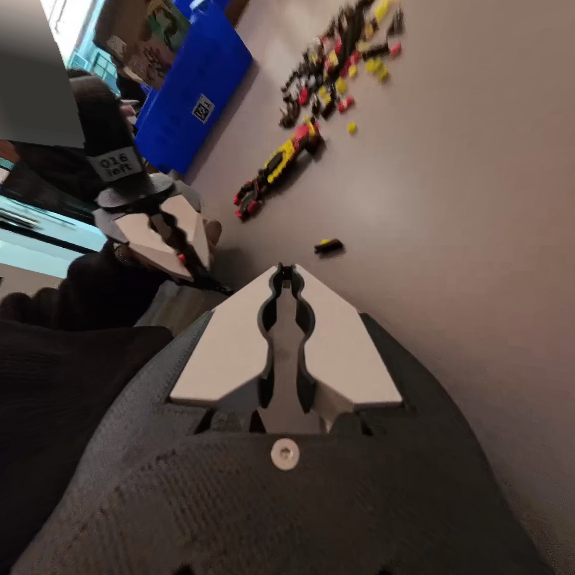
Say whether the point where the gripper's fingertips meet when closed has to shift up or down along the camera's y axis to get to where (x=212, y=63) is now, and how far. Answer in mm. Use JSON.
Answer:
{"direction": "up", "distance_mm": 392}

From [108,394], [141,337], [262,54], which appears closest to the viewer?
[108,394]

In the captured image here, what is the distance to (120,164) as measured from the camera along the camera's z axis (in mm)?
240

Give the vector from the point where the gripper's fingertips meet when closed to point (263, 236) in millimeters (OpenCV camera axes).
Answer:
(-25, -39, 102)

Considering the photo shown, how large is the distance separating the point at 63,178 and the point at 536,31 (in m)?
1.491

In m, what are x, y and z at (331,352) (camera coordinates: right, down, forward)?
(0.014, 0.021, 0.078)

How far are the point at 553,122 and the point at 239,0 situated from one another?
0.897 metres

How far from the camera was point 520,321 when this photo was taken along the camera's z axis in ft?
0.335

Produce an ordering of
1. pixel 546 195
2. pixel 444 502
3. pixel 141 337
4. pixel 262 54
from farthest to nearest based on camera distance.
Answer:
pixel 262 54, pixel 141 337, pixel 546 195, pixel 444 502

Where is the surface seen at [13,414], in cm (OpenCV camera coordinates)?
(-20.6, 9.5, 18.1)

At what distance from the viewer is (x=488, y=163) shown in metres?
0.130

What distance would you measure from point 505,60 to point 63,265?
15.911 feet

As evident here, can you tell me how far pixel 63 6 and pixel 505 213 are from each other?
6852mm

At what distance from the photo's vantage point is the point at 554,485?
83mm

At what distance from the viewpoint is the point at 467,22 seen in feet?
0.546

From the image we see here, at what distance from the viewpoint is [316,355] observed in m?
0.077

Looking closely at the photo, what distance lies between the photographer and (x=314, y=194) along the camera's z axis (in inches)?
8.63

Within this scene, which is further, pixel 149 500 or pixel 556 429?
pixel 556 429

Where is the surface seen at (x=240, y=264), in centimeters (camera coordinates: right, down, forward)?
(-5.2, -2.6, 26.8)

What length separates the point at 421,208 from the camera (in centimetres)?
14.7

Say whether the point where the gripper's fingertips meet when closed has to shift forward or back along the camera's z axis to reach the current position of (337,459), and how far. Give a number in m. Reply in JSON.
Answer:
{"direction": "back", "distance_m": 0.104}

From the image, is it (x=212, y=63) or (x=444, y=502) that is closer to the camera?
(x=444, y=502)

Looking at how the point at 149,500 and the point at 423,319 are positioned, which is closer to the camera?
the point at 149,500

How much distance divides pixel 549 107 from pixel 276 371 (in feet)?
0.709

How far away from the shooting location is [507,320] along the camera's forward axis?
10.5 cm

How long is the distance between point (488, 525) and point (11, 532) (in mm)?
238

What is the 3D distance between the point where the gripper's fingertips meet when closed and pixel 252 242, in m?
0.124
